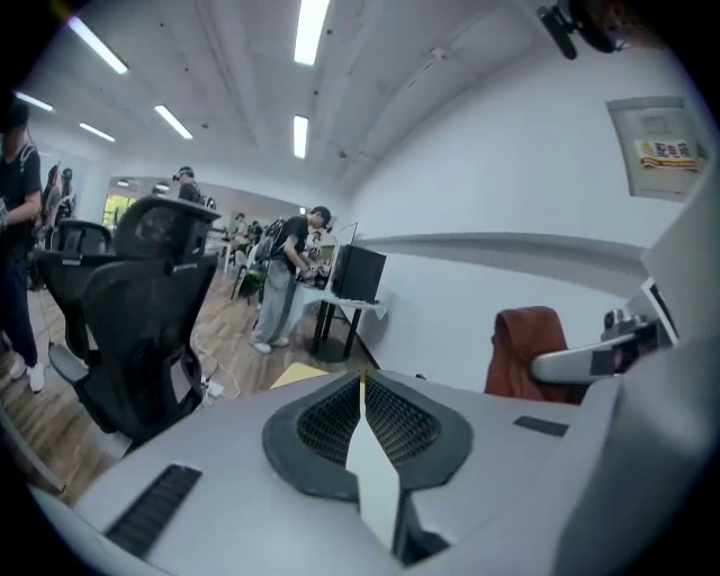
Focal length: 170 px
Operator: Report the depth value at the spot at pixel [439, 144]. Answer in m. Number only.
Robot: 1.308
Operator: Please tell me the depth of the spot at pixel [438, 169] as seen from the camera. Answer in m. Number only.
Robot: 1.295
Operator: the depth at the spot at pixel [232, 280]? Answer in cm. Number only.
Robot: 339.5
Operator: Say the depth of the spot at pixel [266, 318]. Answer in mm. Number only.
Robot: 1523
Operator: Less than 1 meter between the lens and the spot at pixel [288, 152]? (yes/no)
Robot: no
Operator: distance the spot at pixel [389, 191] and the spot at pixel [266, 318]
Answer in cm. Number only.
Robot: 221.8
